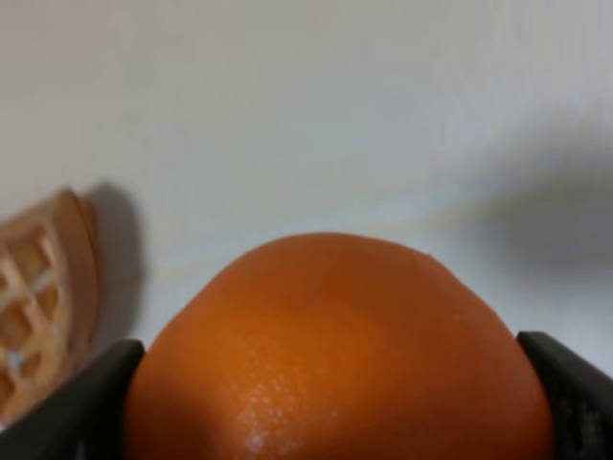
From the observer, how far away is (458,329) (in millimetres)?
85

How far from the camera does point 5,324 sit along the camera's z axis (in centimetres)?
25.4

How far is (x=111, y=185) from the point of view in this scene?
0.267m

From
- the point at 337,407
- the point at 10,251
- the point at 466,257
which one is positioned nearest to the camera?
the point at 337,407

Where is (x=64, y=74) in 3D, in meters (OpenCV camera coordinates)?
(-0.106, -0.068, 0.256)

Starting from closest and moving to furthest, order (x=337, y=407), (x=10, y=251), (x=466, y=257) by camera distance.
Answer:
1. (x=337, y=407)
2. (x=10, y=251)
3. (x=466, y=257)

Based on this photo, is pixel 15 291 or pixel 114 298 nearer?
pixel 15 291

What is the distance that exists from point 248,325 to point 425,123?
19.2 cm

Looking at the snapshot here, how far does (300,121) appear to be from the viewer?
0.256 meters

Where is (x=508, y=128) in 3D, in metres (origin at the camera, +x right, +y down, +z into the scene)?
(0.086, -0.044, 0.254)

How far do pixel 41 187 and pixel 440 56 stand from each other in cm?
18.6

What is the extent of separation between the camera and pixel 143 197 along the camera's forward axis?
0.877 feet

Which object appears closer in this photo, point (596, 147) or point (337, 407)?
point (337, 407)

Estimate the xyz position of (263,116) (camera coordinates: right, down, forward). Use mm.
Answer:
(-20, -50, 257)

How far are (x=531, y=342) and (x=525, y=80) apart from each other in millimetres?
176

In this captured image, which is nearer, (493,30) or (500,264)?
(493,30)

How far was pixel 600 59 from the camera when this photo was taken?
246mm

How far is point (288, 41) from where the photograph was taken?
0.249 m

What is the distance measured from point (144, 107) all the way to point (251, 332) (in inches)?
7.85

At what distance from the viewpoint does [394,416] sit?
0.076 meters

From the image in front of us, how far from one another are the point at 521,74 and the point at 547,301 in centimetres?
10.3

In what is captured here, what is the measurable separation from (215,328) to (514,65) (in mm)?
209

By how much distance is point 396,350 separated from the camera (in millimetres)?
79
